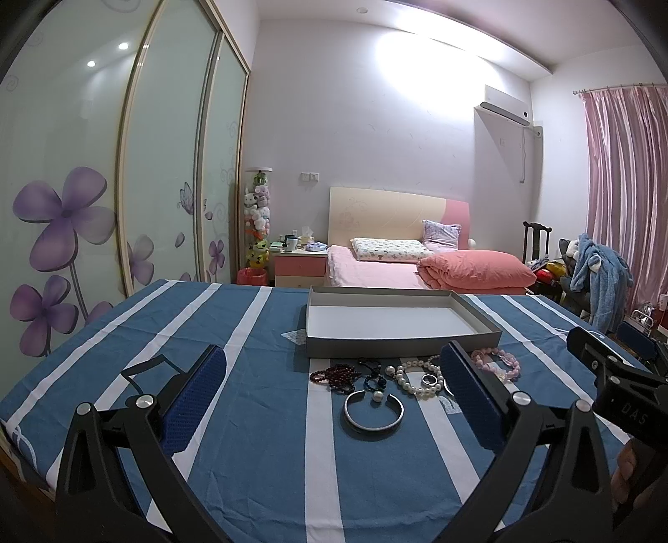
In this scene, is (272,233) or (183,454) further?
(272,233)

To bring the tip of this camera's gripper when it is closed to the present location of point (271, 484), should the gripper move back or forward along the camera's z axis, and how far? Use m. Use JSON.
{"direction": "forward", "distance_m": 0.028}

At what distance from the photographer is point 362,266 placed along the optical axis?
192.1 centimetres

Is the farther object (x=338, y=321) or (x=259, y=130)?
(x=259, y=130)

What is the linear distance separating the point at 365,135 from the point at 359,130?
0.281 feet

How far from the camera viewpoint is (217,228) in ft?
6.21

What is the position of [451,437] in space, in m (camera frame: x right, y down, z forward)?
(0.126, 0.177, 0.212)

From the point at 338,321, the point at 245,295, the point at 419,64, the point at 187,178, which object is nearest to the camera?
the point at 338,321

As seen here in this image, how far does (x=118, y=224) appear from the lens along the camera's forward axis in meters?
0.71

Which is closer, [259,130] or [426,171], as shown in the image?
[259,130]

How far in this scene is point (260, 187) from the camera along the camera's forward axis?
2151 millimetres

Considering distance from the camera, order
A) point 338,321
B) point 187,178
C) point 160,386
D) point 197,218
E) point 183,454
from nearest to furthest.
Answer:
point 183,454, point 160,386, point 338,321, point 187,178, point 197,218

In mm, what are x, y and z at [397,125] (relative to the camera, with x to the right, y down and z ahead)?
(651, -1473, 2253)

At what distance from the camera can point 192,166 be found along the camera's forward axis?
136.9 cm

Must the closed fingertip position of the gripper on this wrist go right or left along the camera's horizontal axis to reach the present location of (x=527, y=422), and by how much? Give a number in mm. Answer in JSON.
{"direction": "right", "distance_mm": 57}

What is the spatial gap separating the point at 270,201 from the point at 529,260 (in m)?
2.92

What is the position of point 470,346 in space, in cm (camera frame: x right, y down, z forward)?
(22.2, 12.1, 36.3)

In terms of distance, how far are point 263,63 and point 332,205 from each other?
1754mm

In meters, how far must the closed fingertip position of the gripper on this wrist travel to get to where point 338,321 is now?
0.34

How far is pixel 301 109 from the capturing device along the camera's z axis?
215.5 cm

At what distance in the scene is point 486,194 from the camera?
98.18 inches

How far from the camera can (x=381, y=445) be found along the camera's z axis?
210 mm

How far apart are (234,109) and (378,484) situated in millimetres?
2547

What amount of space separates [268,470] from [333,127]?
102.06 inches

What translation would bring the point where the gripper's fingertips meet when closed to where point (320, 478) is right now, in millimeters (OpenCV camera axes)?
(-11, 146, 40)

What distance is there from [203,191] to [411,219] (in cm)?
188.6

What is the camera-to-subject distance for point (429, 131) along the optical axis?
2.28 meters
